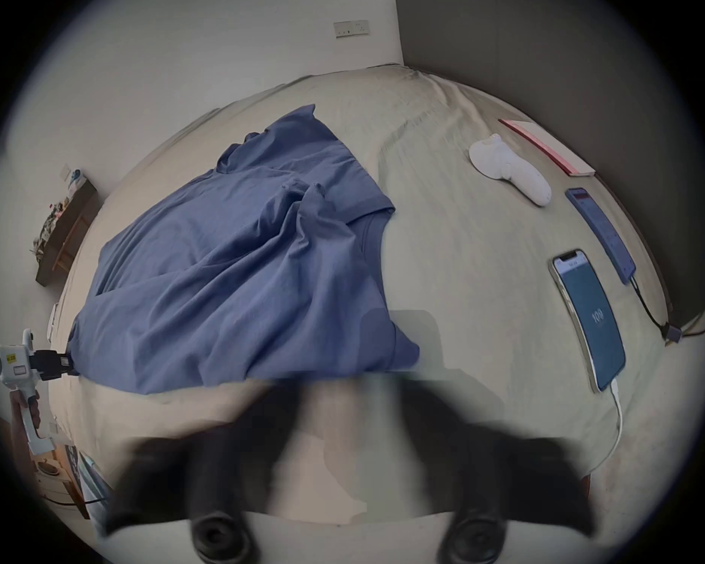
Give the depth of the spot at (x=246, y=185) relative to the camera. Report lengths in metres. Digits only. 0.260
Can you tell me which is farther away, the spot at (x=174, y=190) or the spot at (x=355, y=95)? spot at (x=355, y=95)
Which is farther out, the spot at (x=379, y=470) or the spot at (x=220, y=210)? spot at (x=220, y=210)
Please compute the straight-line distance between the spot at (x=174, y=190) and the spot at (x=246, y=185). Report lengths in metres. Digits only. 0.263
